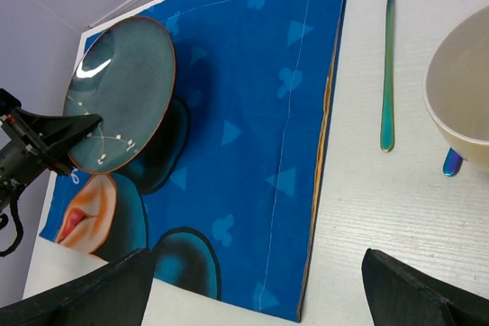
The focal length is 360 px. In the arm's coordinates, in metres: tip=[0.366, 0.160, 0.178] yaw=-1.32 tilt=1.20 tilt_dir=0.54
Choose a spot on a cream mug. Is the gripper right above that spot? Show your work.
Cream mug: pixel (485, 80)
Spot straight below the gripper: (387, 273)
Error right in the picture ≈ 0.089 m
Error up in the picture ≈ 0.113 m
Picture right, in the arm's axes = (cos(yaw), sin(yaw)) = (cos(-1.32), sin(-1.32)) = (0.248, -0.969)
Picture up, in the arm's axes = (-sin(yaw), cos(yaw)) = (0.969, 0.248)
Move = error right × picture right + error up × picture up = 0.089 × (0.248, -0.969) + 0.113 × (0.969, 0.248) = (0.132, -0.058) m
Target = tip + move = (0.366, 0.160) + (0.132, -0.058) = (0.498, 0.102) m
Distance to move = √(0.132² + (-0.058)²) = 0.144 m
Lined up (within 0.02 m)? 0.144 ≥ 0.02, so no
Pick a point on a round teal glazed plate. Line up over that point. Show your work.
Round teal glazed plate: pixel (123, 78)
Spot straight below the gripper: (387, 273)
Error right in the picture ≈ -0.305 m
Error up in the picture ≈ 0.268 m
Picture right, in the arm's axes = (cos(yaw), sin(yaw)) = (cos(-1.32), sin(-1.32)) = (0.248, -0.969)
Picture up, in the arm's axes = (-sin(yaw), cos(yaw)) = (0.969, 0.248)
Move = error right × picture right + error up × picture up = -0.305 × (0.248, -0.969) + 0.268 × (0.969, 0.248) = (0.184, 0.362) m
Target = tip + move = (0.366, 0.160) + (0.184, 0.362) = (0.550, 0.522) m
Distance to move = √(0.184² + 0.362²) = 0.406 m
Lined up before moving (within 0.02 m)? 0.406 ≥ 0.02, so no
